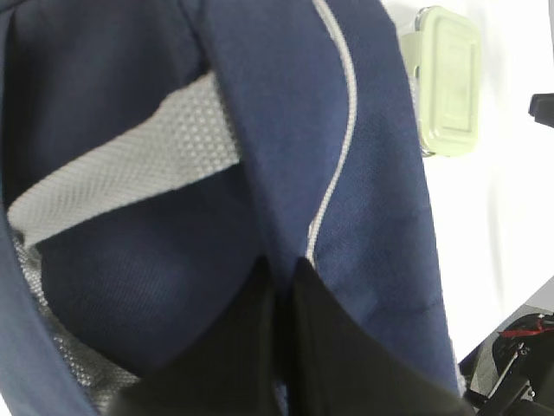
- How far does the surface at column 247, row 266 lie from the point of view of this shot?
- ~117 millimeters
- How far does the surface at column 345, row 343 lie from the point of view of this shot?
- ~76 millimeters
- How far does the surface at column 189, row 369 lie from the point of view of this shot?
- ~65 millimeters
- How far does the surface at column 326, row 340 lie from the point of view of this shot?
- ~77 millimeters
